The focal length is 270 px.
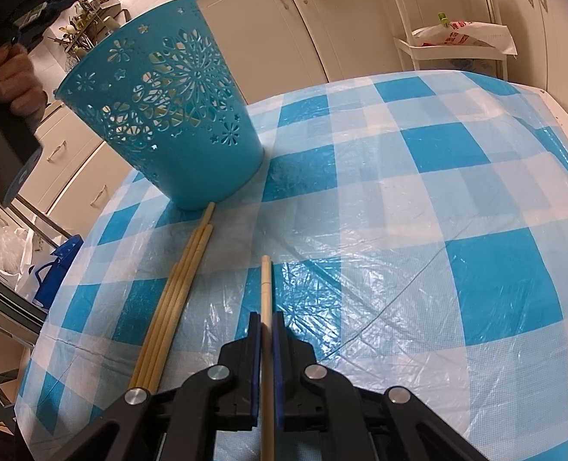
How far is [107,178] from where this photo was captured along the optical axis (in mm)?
1151

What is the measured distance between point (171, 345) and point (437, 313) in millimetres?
148

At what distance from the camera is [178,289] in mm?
165

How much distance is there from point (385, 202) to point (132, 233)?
0.241 meters

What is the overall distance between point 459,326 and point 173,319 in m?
0.158

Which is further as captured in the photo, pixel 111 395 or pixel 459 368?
pixel 111 395

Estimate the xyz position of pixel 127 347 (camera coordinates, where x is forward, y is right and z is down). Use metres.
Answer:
(0.151, -0.111, 0.081)

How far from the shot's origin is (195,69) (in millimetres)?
147

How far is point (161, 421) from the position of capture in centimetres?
5.5

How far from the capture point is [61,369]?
0.158 meters

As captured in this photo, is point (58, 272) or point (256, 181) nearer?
point (256, 181)

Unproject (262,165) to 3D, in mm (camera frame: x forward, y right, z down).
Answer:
(228, -18, -57)

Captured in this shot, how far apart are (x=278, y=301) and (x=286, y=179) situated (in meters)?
0.101

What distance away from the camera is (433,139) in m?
0.170

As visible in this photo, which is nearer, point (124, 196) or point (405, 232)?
point (405, 232)

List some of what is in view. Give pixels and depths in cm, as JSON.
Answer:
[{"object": "blue cut-out plastic bucket", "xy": [161, 110], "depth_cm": 14.8}, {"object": "single chopstick", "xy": [266, 287], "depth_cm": 14.0}, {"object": "checked tablecloth", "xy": [416, 235], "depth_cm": 12.9}, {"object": "blue bag", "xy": [58, 266], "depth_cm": 51.3}]

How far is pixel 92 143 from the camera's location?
1060mm

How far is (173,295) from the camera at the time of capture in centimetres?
16.2
